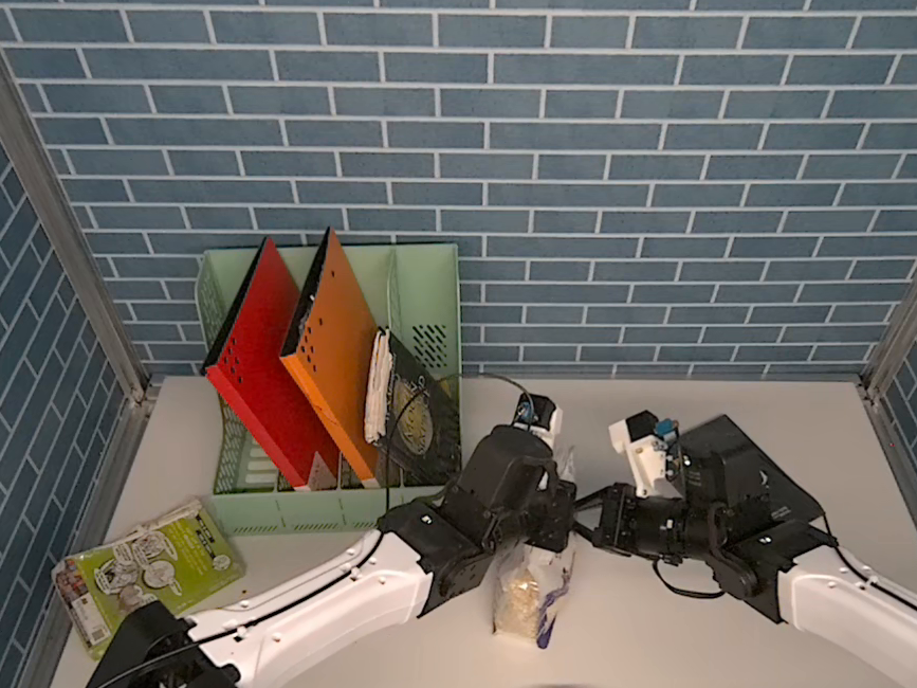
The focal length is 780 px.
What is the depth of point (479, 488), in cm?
64.0
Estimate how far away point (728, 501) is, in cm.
67.5
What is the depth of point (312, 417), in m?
0.894
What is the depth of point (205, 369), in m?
0.825
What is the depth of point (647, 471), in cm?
79.1
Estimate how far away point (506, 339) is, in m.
1.217
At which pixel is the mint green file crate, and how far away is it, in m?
(409, 291), 1.056 m
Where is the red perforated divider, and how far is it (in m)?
(243, 357), 0.865 m
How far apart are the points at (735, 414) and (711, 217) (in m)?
0.312
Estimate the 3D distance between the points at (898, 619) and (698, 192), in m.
0.657
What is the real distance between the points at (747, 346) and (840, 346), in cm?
15.0
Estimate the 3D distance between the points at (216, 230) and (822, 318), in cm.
89.7
